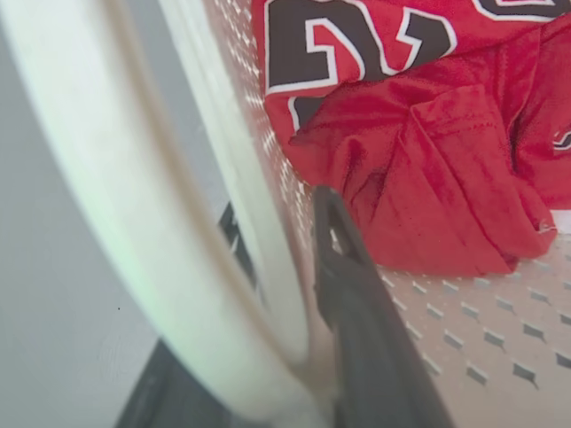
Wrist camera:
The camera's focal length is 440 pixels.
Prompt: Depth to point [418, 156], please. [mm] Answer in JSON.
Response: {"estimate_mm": 215}

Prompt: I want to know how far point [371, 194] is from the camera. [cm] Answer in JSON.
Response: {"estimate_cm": 23.2}

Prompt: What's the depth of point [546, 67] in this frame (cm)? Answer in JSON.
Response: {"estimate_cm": 20.5}

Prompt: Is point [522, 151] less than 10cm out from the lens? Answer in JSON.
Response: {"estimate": false}

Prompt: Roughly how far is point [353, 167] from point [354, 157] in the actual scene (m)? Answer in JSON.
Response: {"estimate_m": 0.005}

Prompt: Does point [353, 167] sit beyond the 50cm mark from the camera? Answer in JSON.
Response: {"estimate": false}

